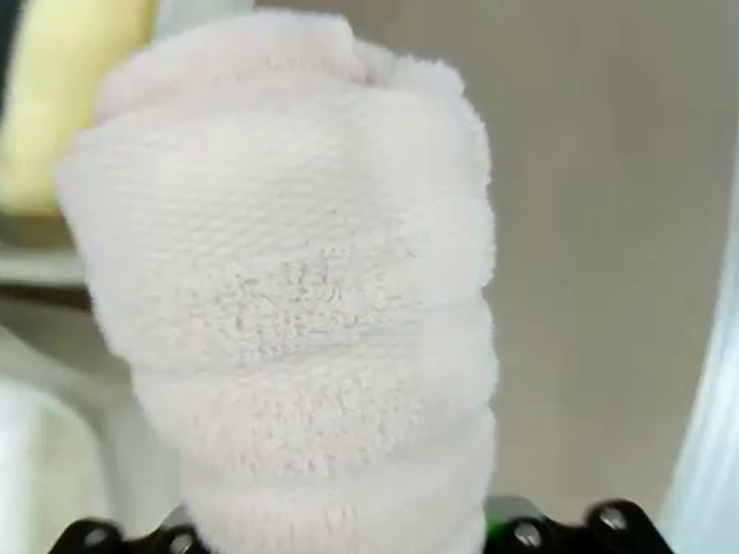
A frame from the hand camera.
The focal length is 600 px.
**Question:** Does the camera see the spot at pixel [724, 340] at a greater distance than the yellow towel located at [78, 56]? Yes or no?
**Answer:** yes

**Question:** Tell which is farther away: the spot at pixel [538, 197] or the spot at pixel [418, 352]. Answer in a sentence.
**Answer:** In this photo, of the spot at pixel [538, 197] and the spot at pixel [418, 352], the more distant one is the spot at pixel [538, 197].

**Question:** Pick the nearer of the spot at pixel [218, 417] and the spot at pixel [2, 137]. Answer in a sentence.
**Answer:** Out of the spot at pixel [218, 417] and the spot at pixel [2, 137], closest to the camera is the spot at pixel [218, 417].

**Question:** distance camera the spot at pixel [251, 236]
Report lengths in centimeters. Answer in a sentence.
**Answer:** The camera's distance to the spot at pixel [251, 236] comes out to 7.6 centimeters.

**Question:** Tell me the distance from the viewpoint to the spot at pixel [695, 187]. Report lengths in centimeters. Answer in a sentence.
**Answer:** From the lens, the spot at pixel [695, 187] is about 33.2 centimeters away.

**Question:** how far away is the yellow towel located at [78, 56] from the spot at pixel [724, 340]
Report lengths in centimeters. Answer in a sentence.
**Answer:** A straight line from the spot at pixel [724, 340] to the yellow towel located at [78, 56] would be 55.5 centimeters long.

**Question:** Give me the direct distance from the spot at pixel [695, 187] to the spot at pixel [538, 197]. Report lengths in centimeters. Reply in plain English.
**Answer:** Straight-line distance, the spot at pixel [695, 187] to the spot at pixel [538, 197]: 10.7 centimeters.

